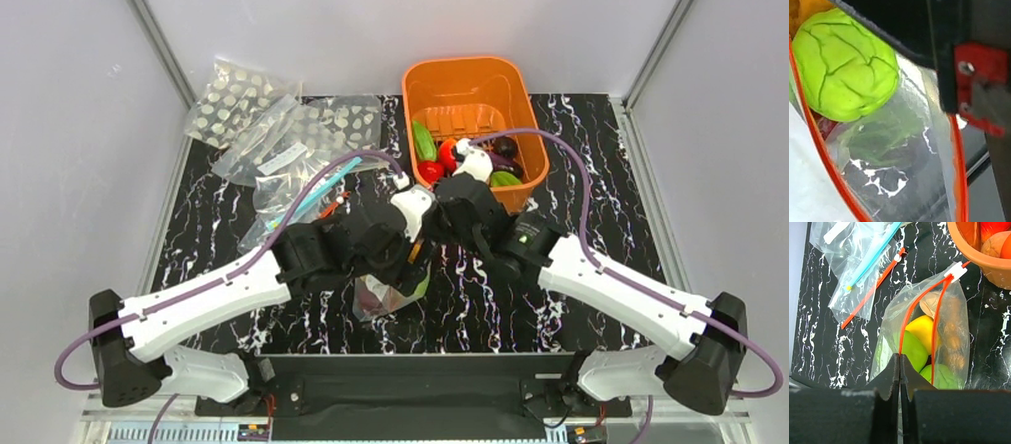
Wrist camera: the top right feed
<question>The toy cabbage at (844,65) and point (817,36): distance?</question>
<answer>2.3 centimetres</answer>
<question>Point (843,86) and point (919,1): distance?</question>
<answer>15.3 centimetres</answer>
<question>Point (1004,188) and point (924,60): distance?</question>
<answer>6.3 centimetres</answer>
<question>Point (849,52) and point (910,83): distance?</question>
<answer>13.2 centimetres</answer>
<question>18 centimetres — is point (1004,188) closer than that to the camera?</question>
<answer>Yes</answer>
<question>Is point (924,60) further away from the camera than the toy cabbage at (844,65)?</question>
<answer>No</answer>
